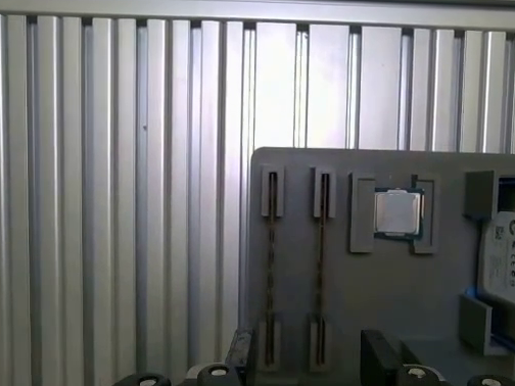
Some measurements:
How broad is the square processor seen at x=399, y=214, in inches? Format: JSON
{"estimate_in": 1.3}
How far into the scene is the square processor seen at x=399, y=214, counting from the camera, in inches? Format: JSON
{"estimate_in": 11.4}
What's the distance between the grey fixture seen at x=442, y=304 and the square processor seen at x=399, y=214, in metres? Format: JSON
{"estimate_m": 0.079}
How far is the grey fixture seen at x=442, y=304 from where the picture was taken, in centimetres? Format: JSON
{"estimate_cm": 30.4}
